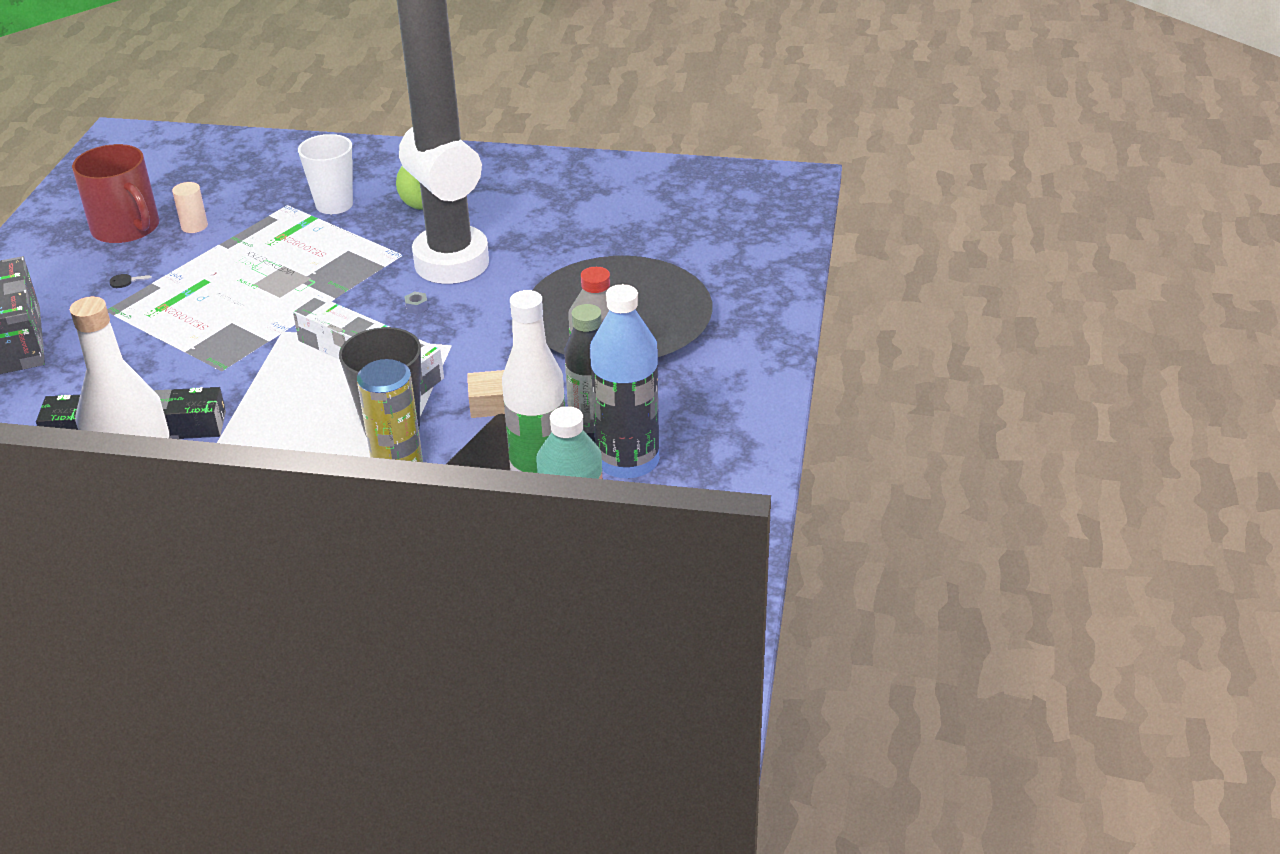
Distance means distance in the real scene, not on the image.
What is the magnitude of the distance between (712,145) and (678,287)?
5.939ft

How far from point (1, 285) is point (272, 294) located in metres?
0.30

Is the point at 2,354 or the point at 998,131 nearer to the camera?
the point at 2,354

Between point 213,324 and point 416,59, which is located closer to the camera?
point 416,59

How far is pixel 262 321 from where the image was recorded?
1861 millimetres

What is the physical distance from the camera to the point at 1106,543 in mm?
2561

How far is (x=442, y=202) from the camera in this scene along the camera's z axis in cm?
185.9

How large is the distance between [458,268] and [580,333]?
1.162ft

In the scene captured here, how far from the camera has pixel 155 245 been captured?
6.555 feet

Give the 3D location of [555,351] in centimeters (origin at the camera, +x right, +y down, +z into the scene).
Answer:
(-9.7, -8.7, 180.2)

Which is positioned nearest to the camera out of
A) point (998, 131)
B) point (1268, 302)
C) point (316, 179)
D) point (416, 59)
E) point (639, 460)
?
point (639, 460)

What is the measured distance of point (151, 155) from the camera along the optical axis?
2.18m

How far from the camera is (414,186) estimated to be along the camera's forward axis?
2.01 m

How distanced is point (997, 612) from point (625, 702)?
1.49 meters

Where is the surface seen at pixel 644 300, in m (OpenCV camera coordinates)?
(0.005, -0.151, 1.871)

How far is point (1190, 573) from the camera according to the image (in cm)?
250.3

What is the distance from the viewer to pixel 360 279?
1.93m

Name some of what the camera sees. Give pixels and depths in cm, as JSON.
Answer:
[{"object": "mug", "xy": [116, 193], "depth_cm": 196.2}, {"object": "key", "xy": [125, 280], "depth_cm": 193.1}]
